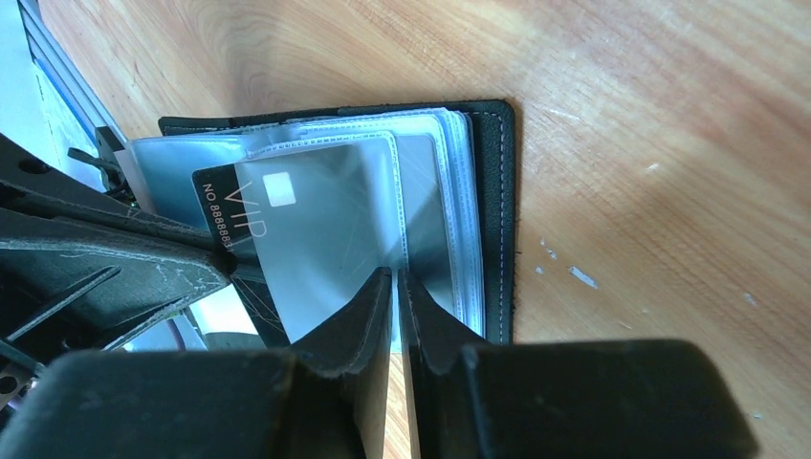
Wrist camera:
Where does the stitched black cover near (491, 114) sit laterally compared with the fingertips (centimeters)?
3.1 cm right.
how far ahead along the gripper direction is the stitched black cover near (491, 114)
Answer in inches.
0.6 in.
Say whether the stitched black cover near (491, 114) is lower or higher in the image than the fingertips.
Higher.
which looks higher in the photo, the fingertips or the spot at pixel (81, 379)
The fingertips.
